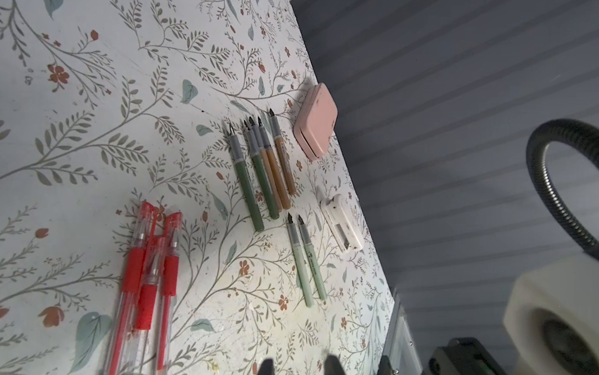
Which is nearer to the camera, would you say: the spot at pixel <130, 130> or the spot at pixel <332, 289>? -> the spot at pixel <130, 130>
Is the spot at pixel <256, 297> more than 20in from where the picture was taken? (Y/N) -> N
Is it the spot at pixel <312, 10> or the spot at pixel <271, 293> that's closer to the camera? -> the spot at pixel <271, 293>
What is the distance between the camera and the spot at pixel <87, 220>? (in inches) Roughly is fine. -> roughly 8in
